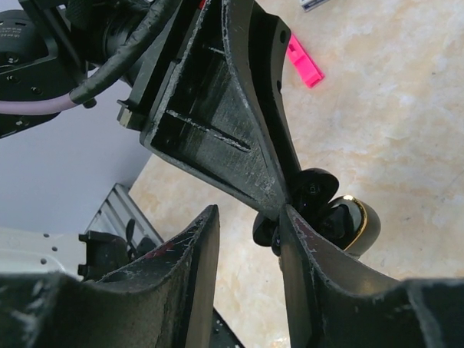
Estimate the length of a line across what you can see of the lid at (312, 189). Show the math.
Physical span ≈ 2.0 cm
Edges: (296, 174), (326, 203)
Apparent span = sqrt((326 - 296)^2 + (203 - 174)^2) = 42 px
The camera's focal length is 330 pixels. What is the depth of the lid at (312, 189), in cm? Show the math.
Distance from the camera = focal length * physical span / apparent span = 330 * 2.0 / 42 = 15.7 cm
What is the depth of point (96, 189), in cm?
73.3
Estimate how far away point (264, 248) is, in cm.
43.9
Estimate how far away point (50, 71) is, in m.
0.210
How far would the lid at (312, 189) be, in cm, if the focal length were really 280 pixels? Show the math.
Distance from the camera = focal length * physical span / apparent span = 280 * 2.0 / 42 = 13.3 cm
